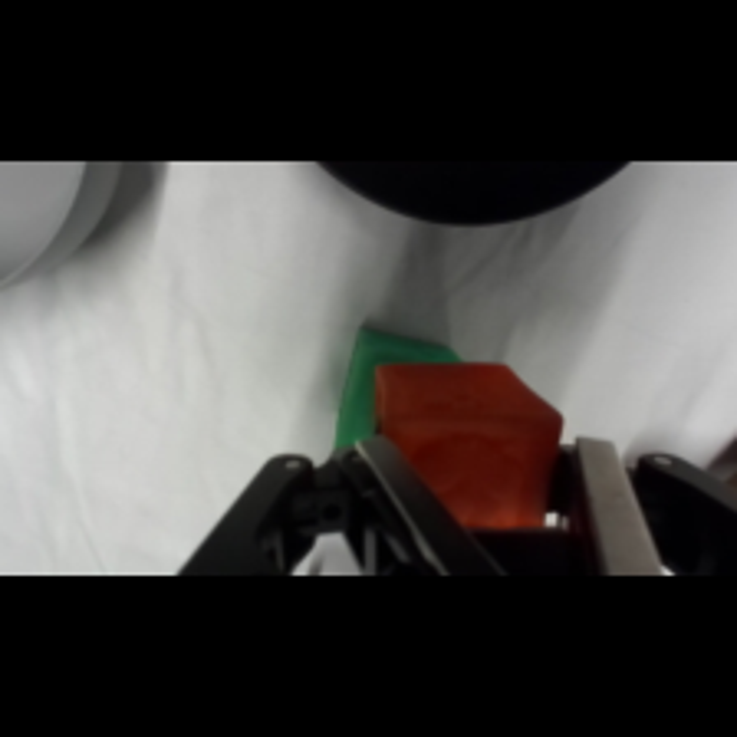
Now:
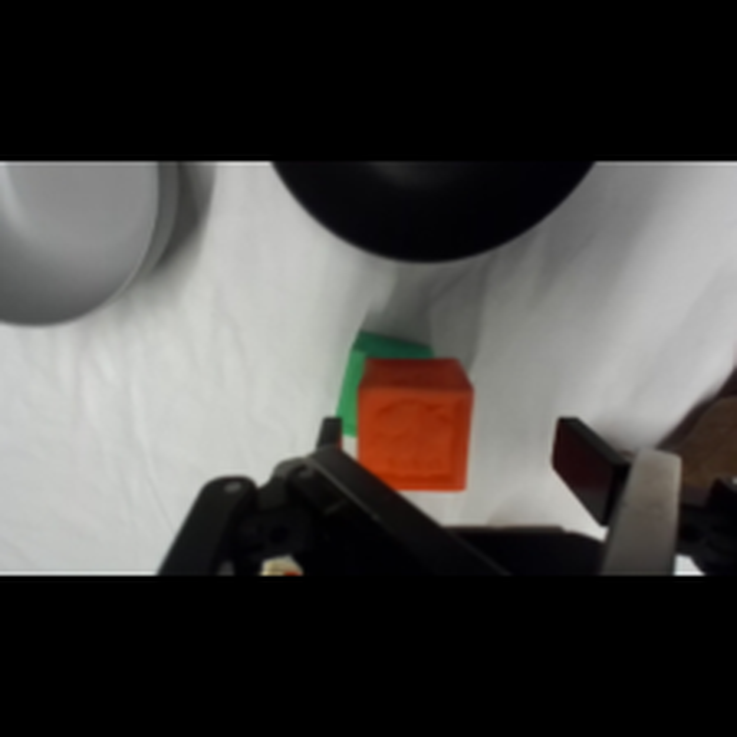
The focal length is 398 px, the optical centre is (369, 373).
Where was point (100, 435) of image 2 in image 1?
[12, 468]
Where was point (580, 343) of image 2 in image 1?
[626, 344]
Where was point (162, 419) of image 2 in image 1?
[100, 444]
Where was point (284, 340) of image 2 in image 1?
[264, 340]
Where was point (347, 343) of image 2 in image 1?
[347, 343]
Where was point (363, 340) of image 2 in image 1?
[367, 338]
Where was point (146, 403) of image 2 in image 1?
[77, 423]
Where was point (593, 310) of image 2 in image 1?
[642, 304]
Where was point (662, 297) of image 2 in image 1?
[721, 289]
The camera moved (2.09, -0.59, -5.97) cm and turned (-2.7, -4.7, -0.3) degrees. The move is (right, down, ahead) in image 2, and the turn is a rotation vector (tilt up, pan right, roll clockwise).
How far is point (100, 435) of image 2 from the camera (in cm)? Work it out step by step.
Match in image 1: (12, 468)
Lens distortion: small
Corrected for the turn = (12, 468) rotated by (2.7, 4.7, 0.3) degrees = (70, 441)
Disparity in x = 70 − 100 = -30 px
Pixels from centre = 70 − 369 = -299 px
Depth = (focal length × move right − pixels from centre × move ahead) ÷ disparity = (398 × 2.09 − (-299) × (-5.97)) ÷ (-30) = (831.82 − 1785.03) ÷ (-30) = -953.21 ÷ (-30) = 31.8 cm
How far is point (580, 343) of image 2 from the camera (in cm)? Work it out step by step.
Match in image 1: (626, 344)
Lens distortion: small
Corrected for the turn = (626, 344) rotated by (2.7, 4.7, 0.3) degrees = (677, 324)
Disparity in x = 677 − 580 = 97 px
Pixels from centre = 677 − 369 = 308 px
Depth = (focal length × move right − pixels from centre × move ahead) ÷ disparity = (398 × 2.09 − 308 × (-5.97)) ÷ 97 = (831.82 − (-1838.76)) ÷ 97 = 2670.58 ÷ 97 = 27.5 cm
